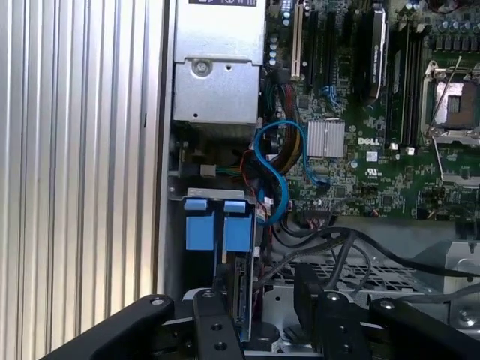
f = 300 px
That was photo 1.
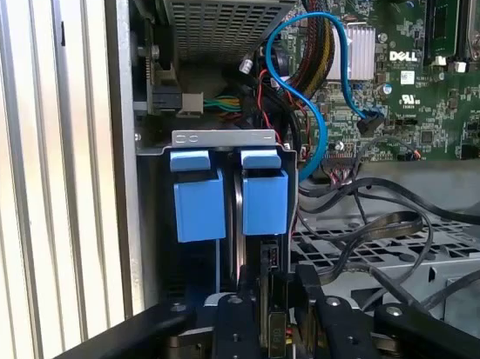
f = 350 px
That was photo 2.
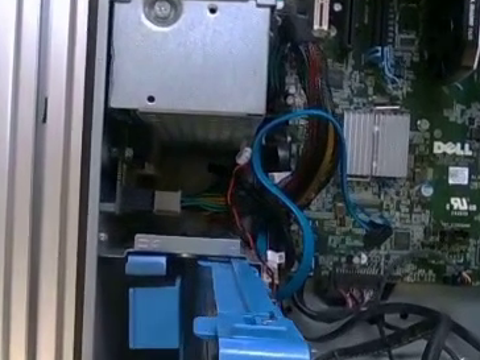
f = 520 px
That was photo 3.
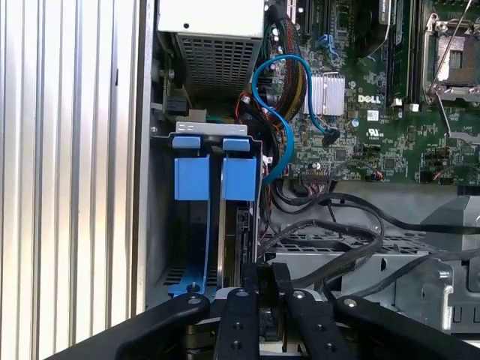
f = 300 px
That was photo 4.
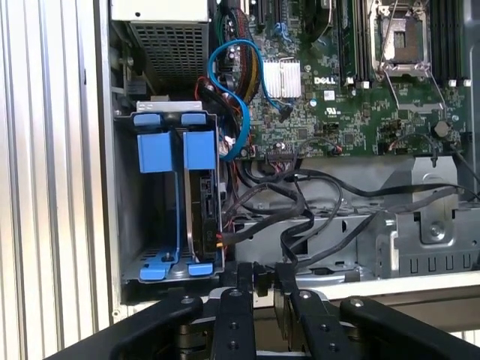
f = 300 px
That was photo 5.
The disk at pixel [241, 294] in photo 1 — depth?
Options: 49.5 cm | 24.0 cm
24.0 cm
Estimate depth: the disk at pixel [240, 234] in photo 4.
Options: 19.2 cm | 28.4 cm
19.2 cm
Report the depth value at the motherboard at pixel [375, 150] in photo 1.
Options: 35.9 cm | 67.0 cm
35.9 cm
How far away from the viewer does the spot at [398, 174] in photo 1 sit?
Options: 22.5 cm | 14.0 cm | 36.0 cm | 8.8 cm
36.0 cm
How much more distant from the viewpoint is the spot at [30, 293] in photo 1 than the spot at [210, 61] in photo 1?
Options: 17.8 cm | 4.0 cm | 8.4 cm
17.8 cm
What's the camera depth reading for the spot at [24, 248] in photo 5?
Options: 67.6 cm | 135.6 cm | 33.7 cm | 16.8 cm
33.7 cm
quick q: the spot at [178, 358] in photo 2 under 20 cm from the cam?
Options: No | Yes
Yes
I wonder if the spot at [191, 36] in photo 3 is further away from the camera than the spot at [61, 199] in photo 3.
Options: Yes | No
No
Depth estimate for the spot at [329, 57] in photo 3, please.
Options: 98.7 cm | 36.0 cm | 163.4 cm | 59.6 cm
36.0 cm
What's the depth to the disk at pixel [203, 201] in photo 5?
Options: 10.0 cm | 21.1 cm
21.1 cm
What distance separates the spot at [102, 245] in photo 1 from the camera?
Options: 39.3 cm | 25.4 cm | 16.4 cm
39.3 cm
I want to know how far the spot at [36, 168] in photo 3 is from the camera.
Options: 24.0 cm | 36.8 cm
36.8 cm
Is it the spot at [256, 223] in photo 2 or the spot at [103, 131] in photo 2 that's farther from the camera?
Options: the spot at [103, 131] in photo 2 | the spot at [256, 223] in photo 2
the spot at [103, 131] in photo 2
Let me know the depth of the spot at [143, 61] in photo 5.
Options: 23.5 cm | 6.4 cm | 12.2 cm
23.5 cm
